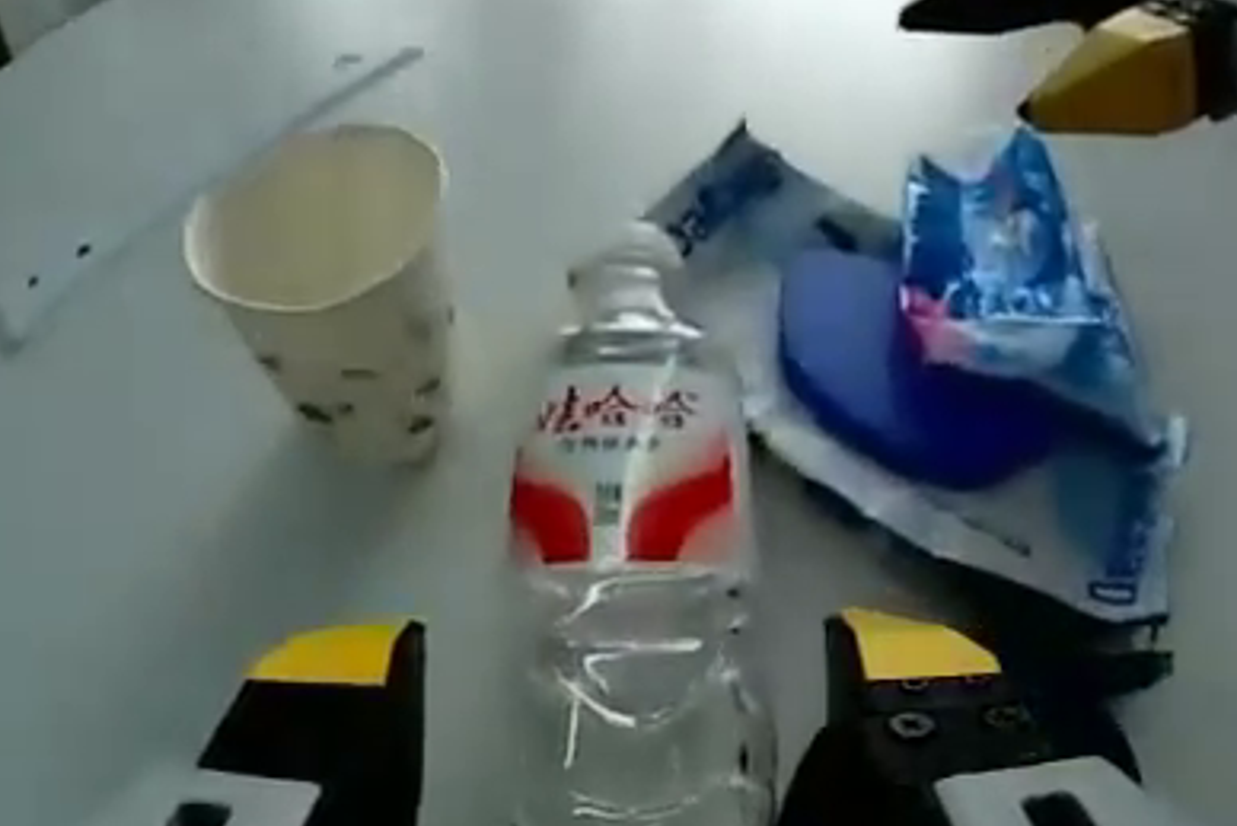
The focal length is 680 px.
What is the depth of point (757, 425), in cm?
18.5
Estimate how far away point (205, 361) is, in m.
0.218
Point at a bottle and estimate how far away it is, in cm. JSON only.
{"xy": [629, 607], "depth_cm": 11.6}
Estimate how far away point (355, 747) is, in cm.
7.0
